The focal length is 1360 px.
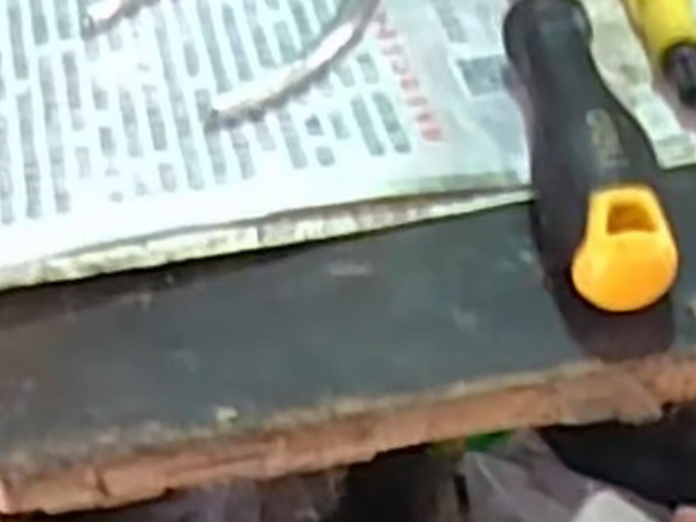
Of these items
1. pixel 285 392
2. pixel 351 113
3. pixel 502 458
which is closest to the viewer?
pixel 285 392

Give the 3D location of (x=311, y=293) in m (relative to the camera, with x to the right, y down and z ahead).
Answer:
(-0.008, 0.008, 0.316)

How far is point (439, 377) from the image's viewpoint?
300mm

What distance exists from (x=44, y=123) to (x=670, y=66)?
0.537 feet

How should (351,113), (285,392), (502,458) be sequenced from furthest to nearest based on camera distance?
1. (502,458)
2. (351,113)
3. (285,392)

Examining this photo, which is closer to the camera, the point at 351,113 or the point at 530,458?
the point at 351,113

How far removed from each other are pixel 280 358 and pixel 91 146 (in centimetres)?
8.4

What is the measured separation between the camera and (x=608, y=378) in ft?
0.990

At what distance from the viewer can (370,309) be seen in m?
0.313

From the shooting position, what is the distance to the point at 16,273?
312 mm

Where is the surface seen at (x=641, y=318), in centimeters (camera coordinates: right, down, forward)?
(6.7, 1.3, 31.0)

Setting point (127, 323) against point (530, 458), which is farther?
point (530, 458)

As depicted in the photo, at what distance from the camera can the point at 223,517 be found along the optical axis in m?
0.426

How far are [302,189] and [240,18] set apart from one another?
0.076m

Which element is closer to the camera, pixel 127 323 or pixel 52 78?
pixel 127 323

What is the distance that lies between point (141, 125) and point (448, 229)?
86 mm

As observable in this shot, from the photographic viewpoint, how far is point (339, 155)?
13.46 inches

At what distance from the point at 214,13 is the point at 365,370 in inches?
5.30

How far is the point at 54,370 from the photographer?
303 mm

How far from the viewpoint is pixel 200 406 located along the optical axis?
0.967 ft

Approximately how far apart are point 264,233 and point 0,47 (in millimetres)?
105

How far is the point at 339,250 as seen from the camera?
324mm

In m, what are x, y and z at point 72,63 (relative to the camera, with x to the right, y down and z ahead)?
(-0.074, -0.053, 0.372)
